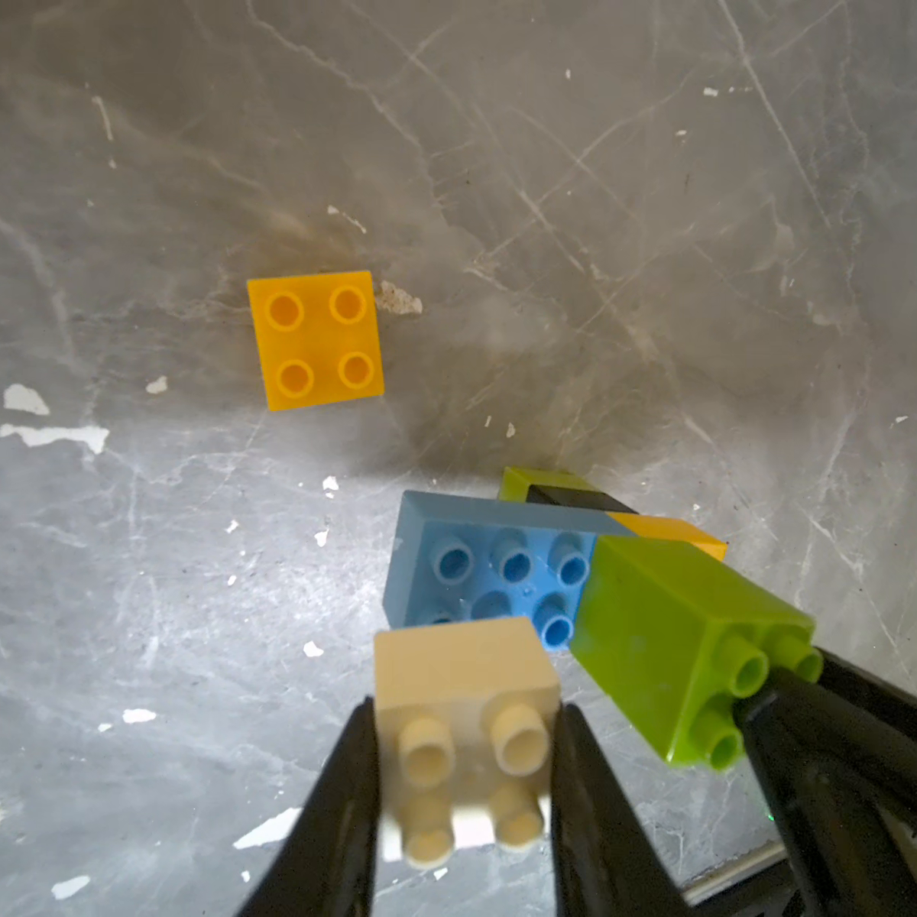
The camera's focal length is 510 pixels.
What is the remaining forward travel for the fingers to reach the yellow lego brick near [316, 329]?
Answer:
7.1 centimeters
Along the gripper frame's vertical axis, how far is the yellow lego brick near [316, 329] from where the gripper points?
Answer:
5.3 centimeters up
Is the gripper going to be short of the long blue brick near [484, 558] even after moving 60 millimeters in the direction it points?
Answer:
no
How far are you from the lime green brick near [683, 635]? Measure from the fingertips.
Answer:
4.8 centimeters
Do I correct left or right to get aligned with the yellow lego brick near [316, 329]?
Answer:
left
